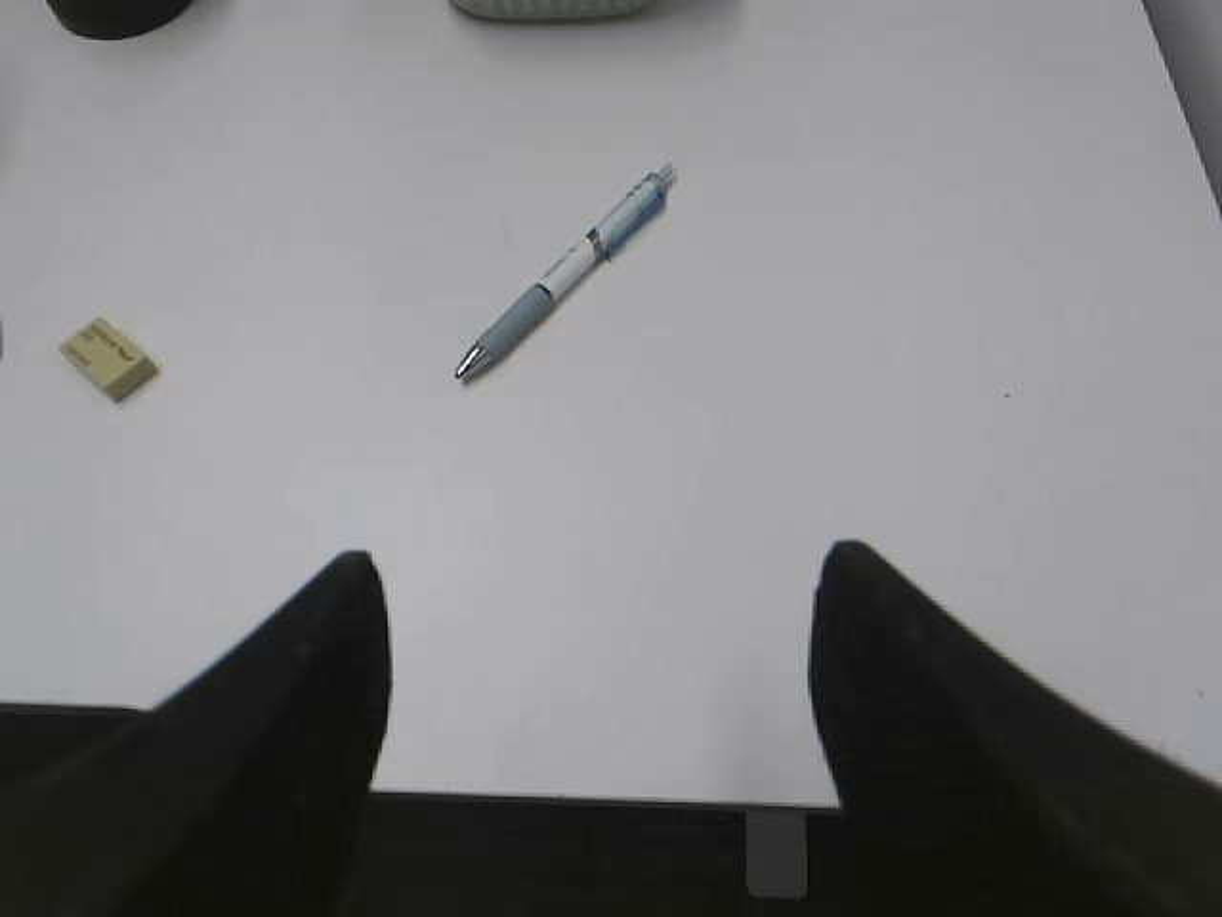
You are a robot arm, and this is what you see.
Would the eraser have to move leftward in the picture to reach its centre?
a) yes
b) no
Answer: b) no
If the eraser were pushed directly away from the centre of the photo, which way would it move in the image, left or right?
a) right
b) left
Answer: b) left
